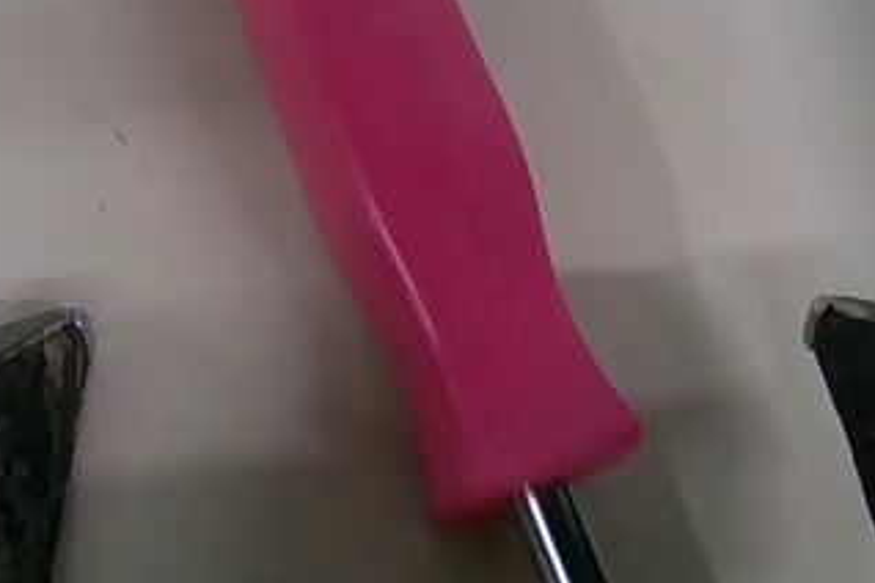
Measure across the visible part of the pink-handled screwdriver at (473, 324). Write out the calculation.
Physical size ~ 1.6 cm
Edge pixels: (392, 357), (558, 292)
Apparent size = sqrt((558 - 392)**2 + (357 - 292)**2) = 178 px
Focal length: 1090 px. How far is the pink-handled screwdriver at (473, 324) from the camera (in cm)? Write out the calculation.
Distance = focal length * physical size / apparent size = 1090 * 1.6 / 178 = 9.8 cm
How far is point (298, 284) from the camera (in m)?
0.113
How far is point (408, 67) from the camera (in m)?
0.105
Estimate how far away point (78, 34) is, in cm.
12.4
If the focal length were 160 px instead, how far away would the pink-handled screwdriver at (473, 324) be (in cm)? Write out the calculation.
Distance = focal length * physical size / apparent size = 160 * 1.6 / 178 = 1.4 cm
